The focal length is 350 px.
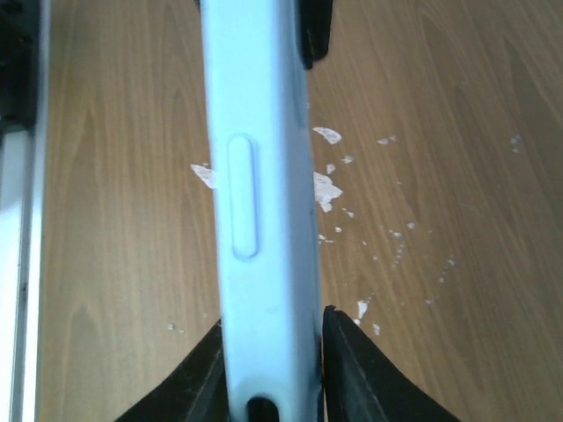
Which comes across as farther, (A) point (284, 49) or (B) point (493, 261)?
(B) point (493, 261)

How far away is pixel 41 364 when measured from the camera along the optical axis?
26.7cm

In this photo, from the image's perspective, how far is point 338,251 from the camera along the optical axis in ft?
0.96

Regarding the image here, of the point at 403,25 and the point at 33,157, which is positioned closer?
the point at 33,157

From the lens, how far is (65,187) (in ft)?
1.04

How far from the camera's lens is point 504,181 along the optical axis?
0.31 m

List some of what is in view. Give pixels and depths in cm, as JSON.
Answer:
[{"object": "case", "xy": [259, 175], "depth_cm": 5.0}]

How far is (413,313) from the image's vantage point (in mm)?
274

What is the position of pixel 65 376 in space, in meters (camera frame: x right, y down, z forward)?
(-0.168, 0.127, 0.264)

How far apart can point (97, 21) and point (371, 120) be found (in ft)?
1.07

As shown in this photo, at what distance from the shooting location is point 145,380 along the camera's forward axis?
0.859 ft

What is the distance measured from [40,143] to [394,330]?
36.8 cm

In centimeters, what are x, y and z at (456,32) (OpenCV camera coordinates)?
(18.7, -19.5, 36.8)

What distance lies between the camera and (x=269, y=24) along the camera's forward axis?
1.93 inches

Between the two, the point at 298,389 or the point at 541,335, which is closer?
the point at 298,389

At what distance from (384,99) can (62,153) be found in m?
0.32

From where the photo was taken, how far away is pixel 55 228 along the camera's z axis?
304 mm

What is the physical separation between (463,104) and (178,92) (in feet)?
0.94
